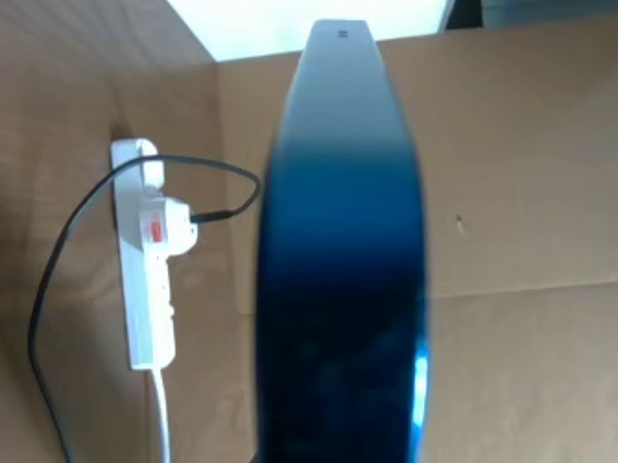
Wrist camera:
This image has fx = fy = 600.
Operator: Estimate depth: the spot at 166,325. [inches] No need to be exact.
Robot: I'd say 23 in.
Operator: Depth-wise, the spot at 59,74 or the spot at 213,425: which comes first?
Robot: That would be the spot at 59,74.
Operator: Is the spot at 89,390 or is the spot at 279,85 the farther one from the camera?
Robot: I'd go with the spot at 279,85.
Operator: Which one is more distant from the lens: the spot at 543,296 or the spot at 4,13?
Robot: The spot at 543,296 is the more distant one.
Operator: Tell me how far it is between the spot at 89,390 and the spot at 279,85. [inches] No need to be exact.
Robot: approx 25 in
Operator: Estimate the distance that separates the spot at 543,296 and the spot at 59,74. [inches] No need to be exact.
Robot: roughly 30 in
